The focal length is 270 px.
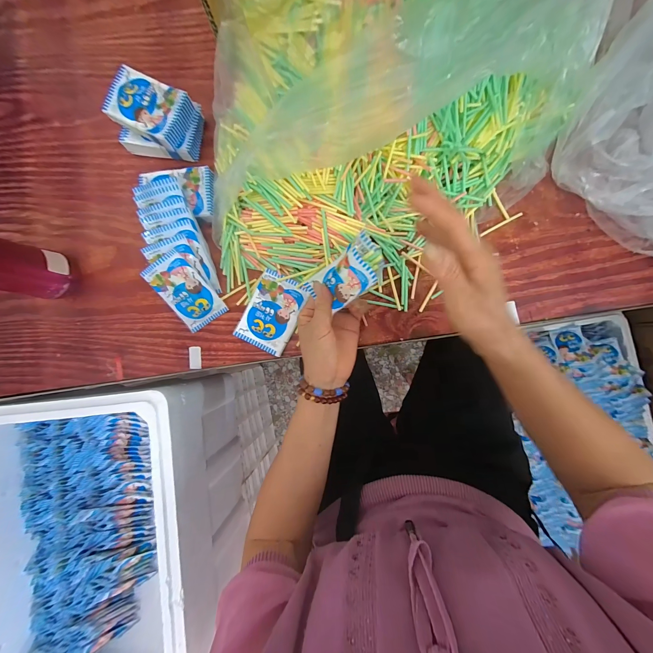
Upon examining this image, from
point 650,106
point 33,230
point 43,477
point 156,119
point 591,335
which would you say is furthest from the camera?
point 591,335

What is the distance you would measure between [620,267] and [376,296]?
31.3 cm

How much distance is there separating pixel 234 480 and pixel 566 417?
540 millimetres

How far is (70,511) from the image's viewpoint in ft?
1.694

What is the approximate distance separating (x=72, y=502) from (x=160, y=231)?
0.557 meters

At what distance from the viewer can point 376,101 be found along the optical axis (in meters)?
0.310

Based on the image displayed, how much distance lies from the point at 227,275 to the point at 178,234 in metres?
0.078

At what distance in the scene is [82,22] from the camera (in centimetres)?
43.0

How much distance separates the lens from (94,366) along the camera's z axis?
40.9cm

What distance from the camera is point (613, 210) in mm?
328

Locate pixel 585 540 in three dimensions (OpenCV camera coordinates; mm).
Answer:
(219, 182, 232)

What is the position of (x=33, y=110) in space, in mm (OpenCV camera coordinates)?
(-471, -347, 440)

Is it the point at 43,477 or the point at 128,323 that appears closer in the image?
the point at 128,323

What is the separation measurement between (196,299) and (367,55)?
352mm

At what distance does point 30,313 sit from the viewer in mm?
414

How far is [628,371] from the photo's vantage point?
2.208ft

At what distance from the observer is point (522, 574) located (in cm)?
20.1

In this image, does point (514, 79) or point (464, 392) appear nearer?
point (514, 79)

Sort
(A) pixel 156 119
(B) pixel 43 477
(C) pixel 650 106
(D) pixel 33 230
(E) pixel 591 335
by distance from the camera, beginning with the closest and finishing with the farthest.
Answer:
(C) pixel 650 106 → (A) pixel 156 119 → (D) pixel 33 230 → (B) pixel 43 477 → (E) pixel 591 335

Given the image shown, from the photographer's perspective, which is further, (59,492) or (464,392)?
(59,492)

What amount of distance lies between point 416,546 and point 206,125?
1.916ft

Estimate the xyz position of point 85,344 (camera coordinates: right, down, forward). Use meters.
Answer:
(-0.362, 0.027, 0.412)

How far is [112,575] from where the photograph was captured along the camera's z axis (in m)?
0.496
